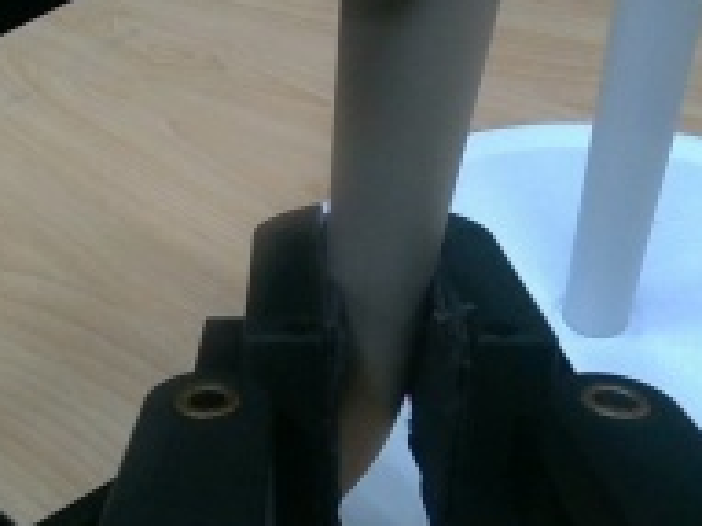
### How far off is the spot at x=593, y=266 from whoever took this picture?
About 22.8 cm

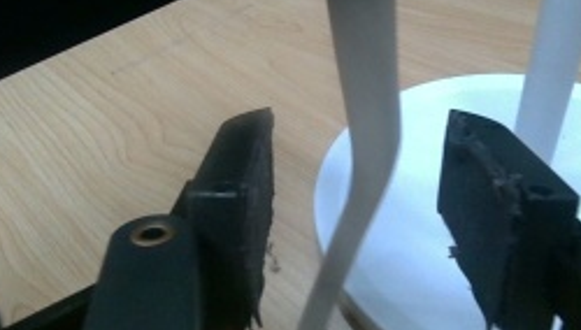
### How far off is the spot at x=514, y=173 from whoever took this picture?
About 7.8 cm

